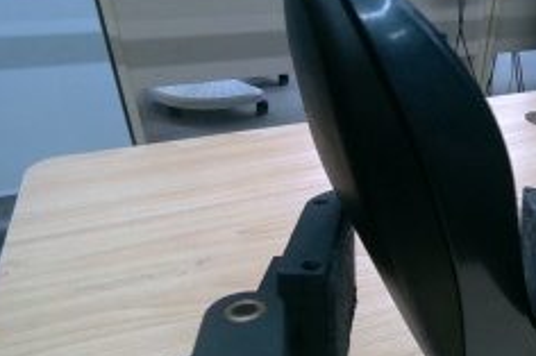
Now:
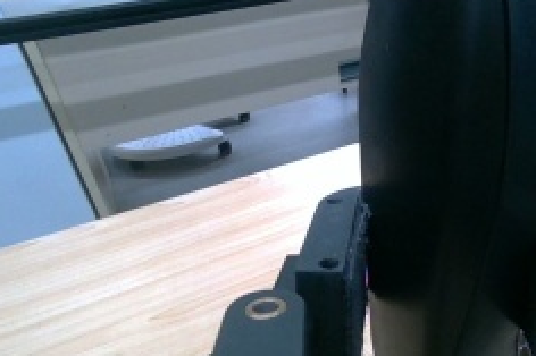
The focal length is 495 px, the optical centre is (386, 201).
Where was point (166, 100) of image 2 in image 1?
[218, 49]
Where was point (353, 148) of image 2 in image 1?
hidden
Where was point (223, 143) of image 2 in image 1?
[261, 103]
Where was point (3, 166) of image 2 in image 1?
[56, 91]
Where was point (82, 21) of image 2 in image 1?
out of view
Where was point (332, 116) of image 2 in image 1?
hidden
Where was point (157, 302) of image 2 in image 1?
[244, 219]
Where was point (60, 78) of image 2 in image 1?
[121, 12]
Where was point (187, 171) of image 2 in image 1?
[223, 124]
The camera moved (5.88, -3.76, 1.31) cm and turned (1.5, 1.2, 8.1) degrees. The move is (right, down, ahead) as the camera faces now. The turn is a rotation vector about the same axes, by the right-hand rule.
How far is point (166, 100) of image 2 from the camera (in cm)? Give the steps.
In image 1: (218, 49)
Lens distortion: small
Without the rotation = (218, 49) rotated by (-1.5, -1.2, -8.1) degrees = (189, 88)
Shift in x = 189 - 166 = 23 px
Pixels from centre = 189 - 386 = -197 px
Depth = (focal length × move right - pixels from centre × move ahead) / shift = (495 × 5.88 - (-197) × 1.31) / 23 = (2910.6 - (-258.07)) / 23 = 3168.67 / 23 = 137.8 cm
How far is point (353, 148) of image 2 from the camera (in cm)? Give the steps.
In image 1: hidden, so can't triangulate
Depth by eye ≈ 59.7 cm
